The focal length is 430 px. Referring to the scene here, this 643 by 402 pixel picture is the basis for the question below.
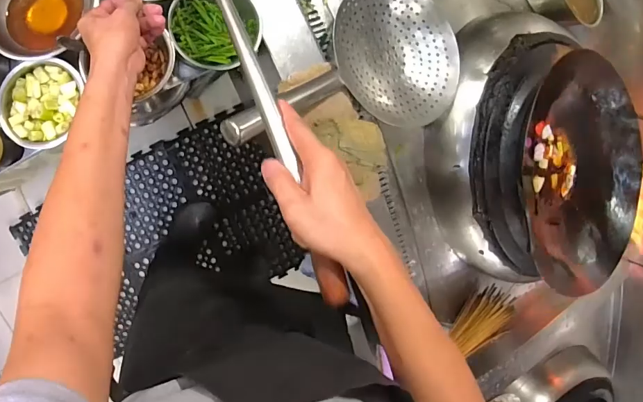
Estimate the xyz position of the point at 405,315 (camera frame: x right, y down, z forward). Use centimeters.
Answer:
(7.7, 9.8, 36.3)

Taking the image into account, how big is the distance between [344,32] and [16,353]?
23.70 inches

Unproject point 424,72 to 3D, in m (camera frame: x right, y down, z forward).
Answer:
(0.183, -0.218, 0.696)

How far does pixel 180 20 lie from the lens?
0.49m

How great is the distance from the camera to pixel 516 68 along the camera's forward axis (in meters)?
0.65

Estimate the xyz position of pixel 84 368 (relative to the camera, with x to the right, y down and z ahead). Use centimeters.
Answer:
(-16.9, 12.3, 25.8)

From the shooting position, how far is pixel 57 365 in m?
0.24

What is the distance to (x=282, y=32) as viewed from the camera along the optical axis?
58.9cm

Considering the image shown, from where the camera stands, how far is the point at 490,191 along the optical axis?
685mm

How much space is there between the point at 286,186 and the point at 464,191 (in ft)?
1.44

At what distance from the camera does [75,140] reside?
34.7 centimetres

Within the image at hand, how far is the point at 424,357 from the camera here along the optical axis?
36.3 cm

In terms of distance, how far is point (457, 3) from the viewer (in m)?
0.73

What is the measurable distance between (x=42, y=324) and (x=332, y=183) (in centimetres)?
26.8

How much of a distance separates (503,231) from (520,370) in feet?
1.33

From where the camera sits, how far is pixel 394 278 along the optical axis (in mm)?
363

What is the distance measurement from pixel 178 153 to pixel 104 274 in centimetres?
95.2
